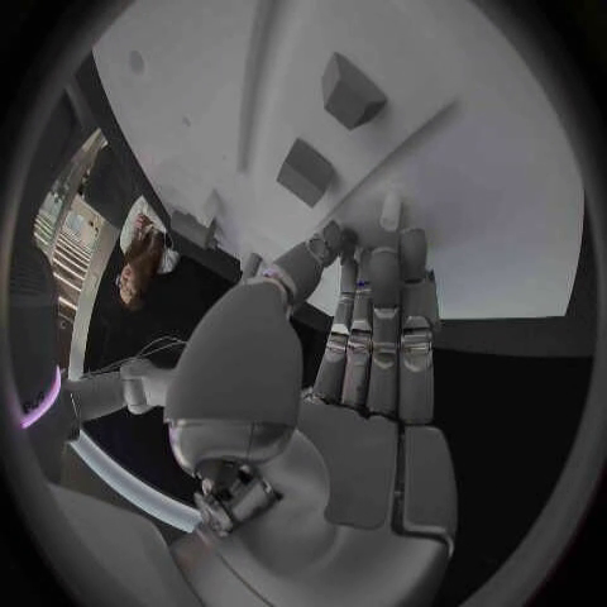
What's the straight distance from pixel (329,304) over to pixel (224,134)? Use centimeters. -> 23.1 centimeters
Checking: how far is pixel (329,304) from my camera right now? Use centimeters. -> 27.3 centimeters
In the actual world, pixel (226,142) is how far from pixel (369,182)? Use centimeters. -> 8.5 centimeters
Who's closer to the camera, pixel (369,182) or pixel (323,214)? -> pixel (369,182)
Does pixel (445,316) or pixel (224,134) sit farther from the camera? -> pixel (445,316)
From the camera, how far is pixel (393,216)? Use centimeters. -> 7.4 centimeters
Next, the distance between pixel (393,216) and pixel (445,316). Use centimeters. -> 14.3 centimeters
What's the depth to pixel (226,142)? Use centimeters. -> 7.9 centimeters
